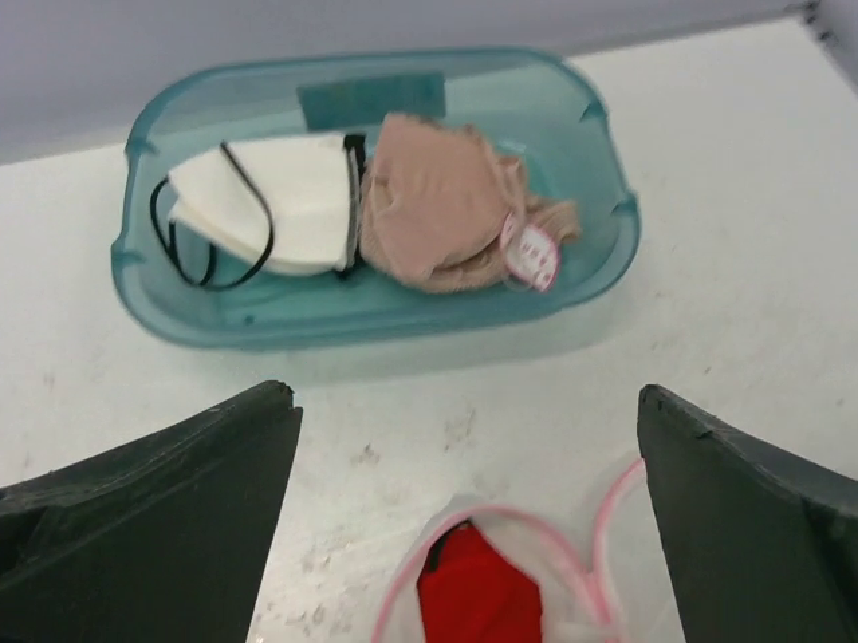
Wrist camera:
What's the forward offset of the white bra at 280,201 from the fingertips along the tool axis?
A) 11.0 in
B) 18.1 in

A)

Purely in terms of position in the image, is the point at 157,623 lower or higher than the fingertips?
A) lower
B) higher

A)

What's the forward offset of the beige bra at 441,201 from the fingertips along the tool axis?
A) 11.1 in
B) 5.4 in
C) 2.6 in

A)

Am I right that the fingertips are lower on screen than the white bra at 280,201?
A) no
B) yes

B)

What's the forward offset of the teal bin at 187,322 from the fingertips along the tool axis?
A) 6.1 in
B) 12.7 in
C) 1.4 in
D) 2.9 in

A)

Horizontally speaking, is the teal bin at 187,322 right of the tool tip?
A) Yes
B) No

B)

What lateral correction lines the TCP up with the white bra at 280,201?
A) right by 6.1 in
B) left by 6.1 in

B)

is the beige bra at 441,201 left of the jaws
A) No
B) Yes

B)

